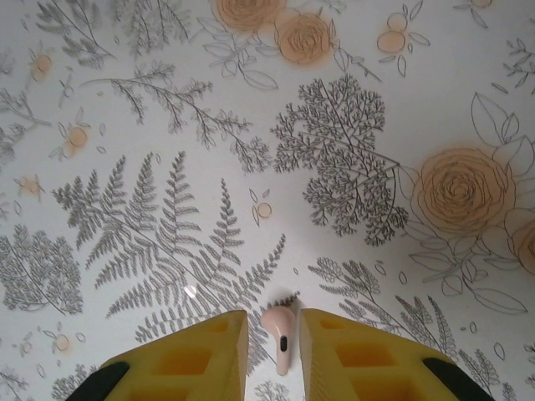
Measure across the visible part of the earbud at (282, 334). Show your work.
Physical span ≈ 2.9 cm
Edges: (274, 305), (291, 361)
Span in the image = √((291 − 274)² + (361 − 305)²) = 59 px
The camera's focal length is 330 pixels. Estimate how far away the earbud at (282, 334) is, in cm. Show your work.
Distance = focal length × physical span ÷ span in the image = 330 × 2.9 ÷ 59 = 16.2 cm
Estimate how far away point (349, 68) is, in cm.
16.0
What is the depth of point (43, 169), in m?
0.201
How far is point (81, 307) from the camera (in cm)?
18.8
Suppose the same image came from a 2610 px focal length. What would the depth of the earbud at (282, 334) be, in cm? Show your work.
Distance = focal length × physical span ÷ span in the image = 2610 × 2.9 ÷ 59 = 128.3 cm
